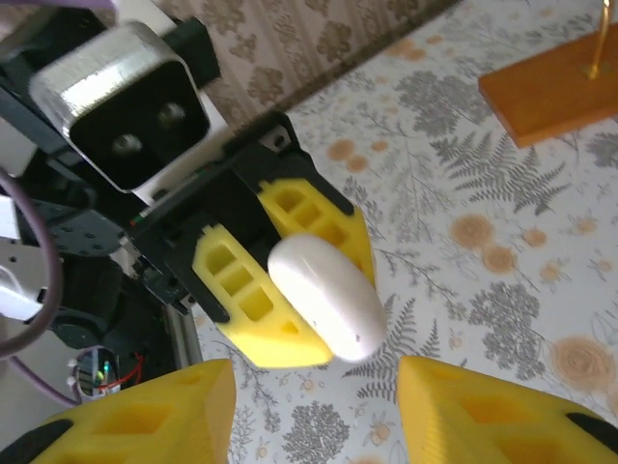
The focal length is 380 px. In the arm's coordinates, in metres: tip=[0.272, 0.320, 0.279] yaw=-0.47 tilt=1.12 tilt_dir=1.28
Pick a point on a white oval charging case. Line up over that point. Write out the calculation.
White oval charging case: pixel (323, 295)
Spot straight below the gripper: below the picture
Offset right in the picture ≈ -0.001 m
Offset up in the picture ≈ 0.028 m
Picture right, in the arm's axes = (cos(yaw), sin(yaw)) = (cos(-0.47), sin(-0.47)) = (0.892, -0.453)
Picture up, in the arm's axes = (-sin(yaw), cos(yaw)) = (0.453, 0.892)
Move = offset right * picture right + offset up * picture up = -0.001 * (0.892, -0.453) + 0.028 * (0.453, 0.892) = (0.012, 0.025) m
Target = tip + move = (0.272, 0.320) + (0.012, 0.025) = (0.284, 0.345) m
Distance to move = sqrt(0.012^2 + 0.025^2) = 0.028 m
Lined up before moving (within 0.02 m)? 0.028 >= 0.02, so no
